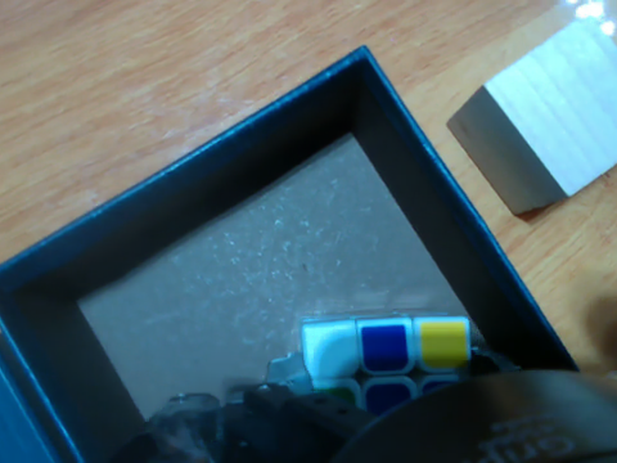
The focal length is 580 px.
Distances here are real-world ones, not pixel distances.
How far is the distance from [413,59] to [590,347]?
0.480 ft

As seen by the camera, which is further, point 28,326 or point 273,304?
point 273,304

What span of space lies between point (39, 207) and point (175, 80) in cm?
8.2

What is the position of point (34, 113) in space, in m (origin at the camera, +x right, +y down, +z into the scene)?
(-0.122, -0.052, 0.255)

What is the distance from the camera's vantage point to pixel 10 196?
9.91 inches

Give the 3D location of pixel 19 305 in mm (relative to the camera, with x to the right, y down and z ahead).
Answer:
(-97, 25, 193)

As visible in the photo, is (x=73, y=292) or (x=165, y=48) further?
(x=165, y=48)

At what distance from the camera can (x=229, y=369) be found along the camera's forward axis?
0.809 feet

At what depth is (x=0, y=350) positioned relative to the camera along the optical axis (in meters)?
0.217

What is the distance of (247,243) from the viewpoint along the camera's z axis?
9.91 inches

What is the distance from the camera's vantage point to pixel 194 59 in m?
0.260

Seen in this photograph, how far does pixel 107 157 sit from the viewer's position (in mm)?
255

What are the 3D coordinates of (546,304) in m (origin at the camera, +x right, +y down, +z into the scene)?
(0.102, 0.031, 0.256)

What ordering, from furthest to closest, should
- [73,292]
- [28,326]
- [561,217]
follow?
[561,217] > [73,292] > [28,326]

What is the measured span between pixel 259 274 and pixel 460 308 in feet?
0.288

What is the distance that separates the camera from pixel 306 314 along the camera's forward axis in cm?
25.0

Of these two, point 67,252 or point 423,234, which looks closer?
point 67,252

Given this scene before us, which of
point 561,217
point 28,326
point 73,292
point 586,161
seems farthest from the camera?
point 561,217

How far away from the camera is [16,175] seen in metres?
0.253

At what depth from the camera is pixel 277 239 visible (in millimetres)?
252

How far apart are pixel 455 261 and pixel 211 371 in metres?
0.111

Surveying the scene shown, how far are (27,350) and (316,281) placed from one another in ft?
0.386

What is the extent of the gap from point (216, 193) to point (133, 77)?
0.071m
